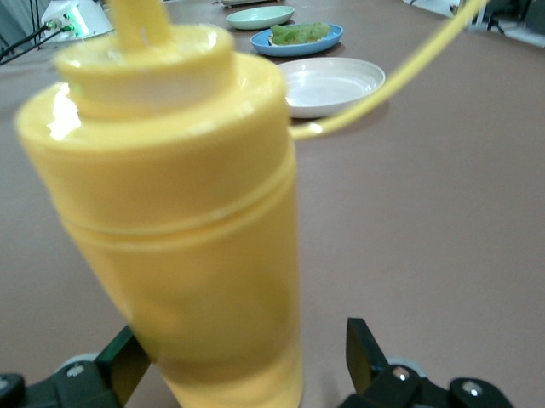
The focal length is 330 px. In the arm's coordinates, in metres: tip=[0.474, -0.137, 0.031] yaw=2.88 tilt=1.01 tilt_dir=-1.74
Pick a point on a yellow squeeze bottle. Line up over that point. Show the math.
Yellow squeeze bottle: at (159, 149)
Spot straight below the gripper: (252, 325)
Error right in the image ≈ 0.004 m
Error up in the image ≈ -0.031 m, after correcting for the viewing angle (in raw pixels, the point is above the landing spot)
Image right, in the arm's axes = (cos(yaw), sin(yaw)) = (cos(2.88), sin(2.88)) = (-0.966, 0.259)
Image up, in the arm's axes = (-sin(yaw), cos(yaw)) = (-0.259, -0.966)
Move = error right * image right + error up * image up = 0.004 * (-0.966, 0.259) + (-0.031) * (-0.259, -0.966) = (0.004, 0.031) m
New position = tip + move = (0.474, -0.137) + (0.004, 0.031) = (0.478, -0.106) m
Distance to move = sqrt(0.004^2 + 0.031^2) = 0.031 m
Lined up before moving (within 0.02 m)? 0.031 >= 0.02, so no
